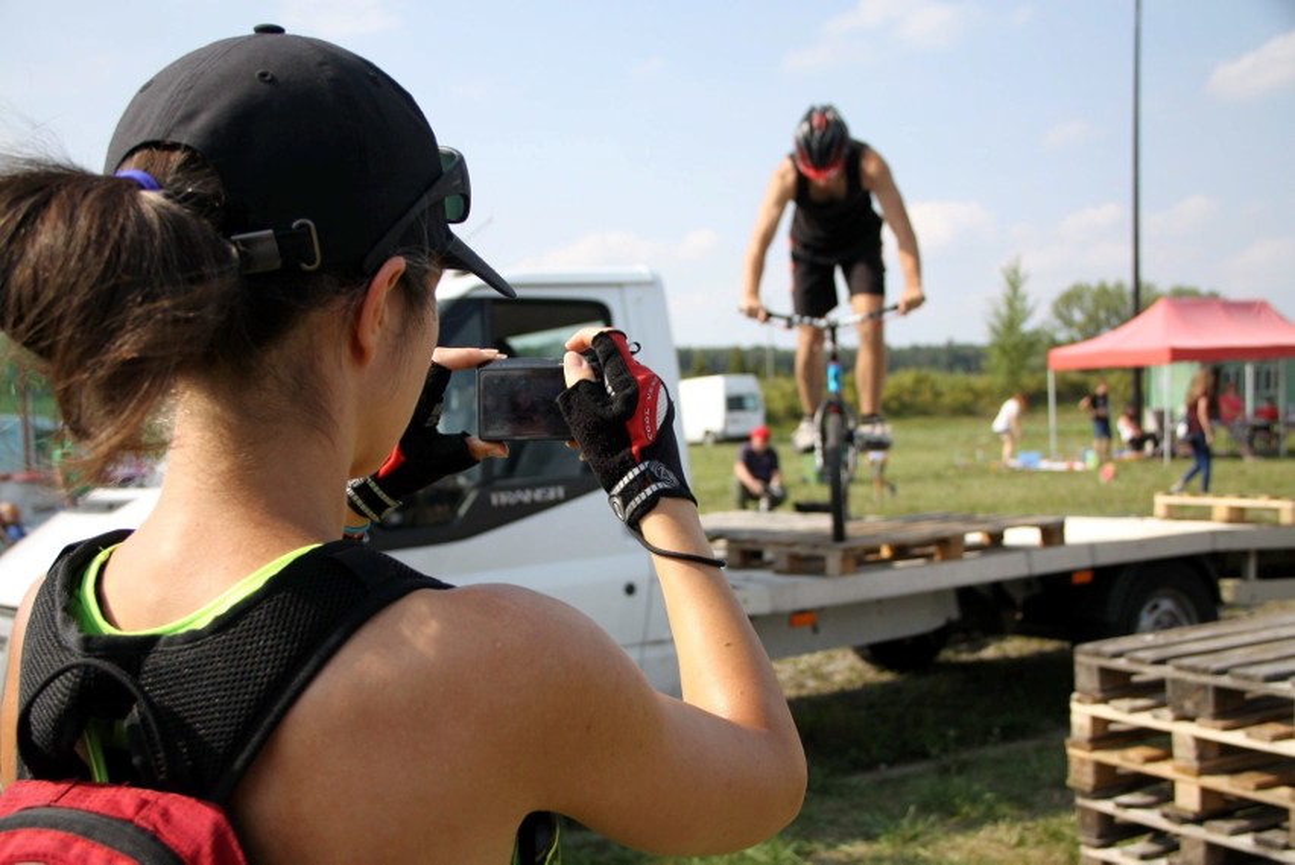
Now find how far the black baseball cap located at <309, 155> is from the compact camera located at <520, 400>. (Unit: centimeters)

35.0 cm

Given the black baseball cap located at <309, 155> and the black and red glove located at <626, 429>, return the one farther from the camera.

the black and red glove

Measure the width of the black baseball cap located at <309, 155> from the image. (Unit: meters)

0.145 m

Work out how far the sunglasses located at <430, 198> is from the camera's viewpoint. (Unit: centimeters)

118.1 cm

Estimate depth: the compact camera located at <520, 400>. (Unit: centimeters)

141.4 cm

